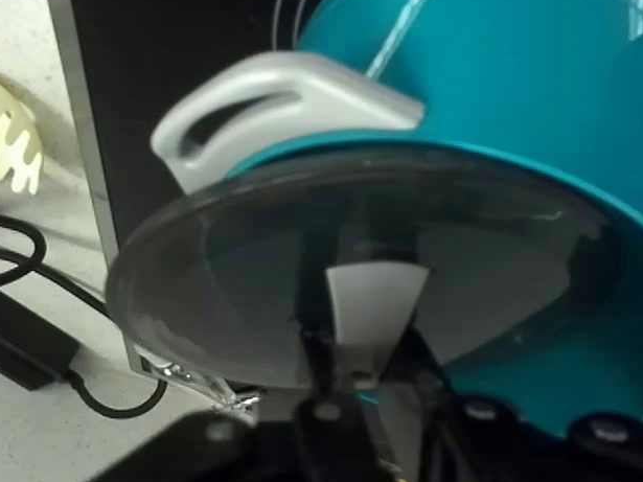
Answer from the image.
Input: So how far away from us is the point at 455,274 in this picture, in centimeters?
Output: 15.6 cm
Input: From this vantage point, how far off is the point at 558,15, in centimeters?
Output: 15.3 cm
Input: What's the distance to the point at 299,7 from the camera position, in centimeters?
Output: 22.5 cm
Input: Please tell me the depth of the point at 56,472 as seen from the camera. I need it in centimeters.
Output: 50.2 cm
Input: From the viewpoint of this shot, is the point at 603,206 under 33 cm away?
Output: yes
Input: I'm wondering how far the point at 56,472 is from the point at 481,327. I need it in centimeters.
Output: 41.3 cm
